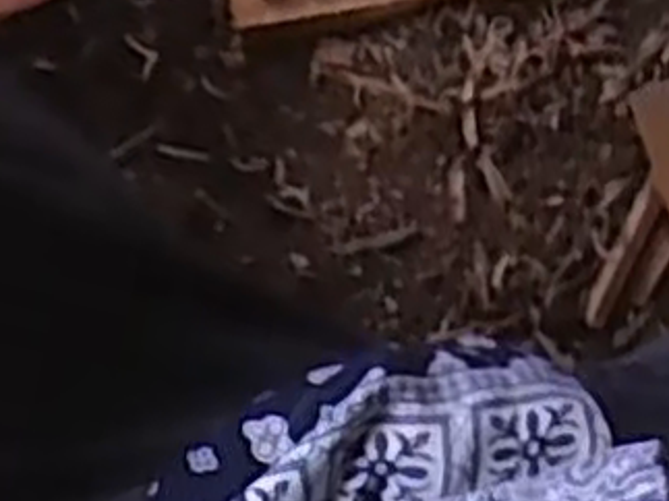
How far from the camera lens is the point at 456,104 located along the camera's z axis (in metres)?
0.538

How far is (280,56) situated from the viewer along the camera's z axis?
1.770 ft

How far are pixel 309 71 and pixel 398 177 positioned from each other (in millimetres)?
52

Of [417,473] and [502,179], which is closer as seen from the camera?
[417,473]

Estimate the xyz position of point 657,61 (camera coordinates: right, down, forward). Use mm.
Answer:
(123, -72, 536)

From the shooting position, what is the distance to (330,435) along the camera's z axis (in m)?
0.321

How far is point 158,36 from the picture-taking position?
54.2 cm

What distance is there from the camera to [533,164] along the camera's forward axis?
0.539m

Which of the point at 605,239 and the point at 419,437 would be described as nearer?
the point at 419,437

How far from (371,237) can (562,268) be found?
0.239 feet

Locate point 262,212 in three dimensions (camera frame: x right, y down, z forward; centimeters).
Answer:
(-2.7, -1.4, 53.8)

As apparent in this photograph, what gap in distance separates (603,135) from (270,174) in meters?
0.127

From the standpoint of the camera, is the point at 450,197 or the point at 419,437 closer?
the point at 419,437

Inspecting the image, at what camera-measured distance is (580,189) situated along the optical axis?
53.9 centimetres

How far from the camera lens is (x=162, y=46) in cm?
54.2

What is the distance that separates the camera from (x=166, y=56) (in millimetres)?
542

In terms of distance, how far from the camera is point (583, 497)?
0.255 meters

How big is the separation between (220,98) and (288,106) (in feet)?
0.084

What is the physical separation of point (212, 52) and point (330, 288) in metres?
0.099

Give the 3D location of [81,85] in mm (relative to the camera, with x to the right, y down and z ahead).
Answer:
(-95, -62, 546)
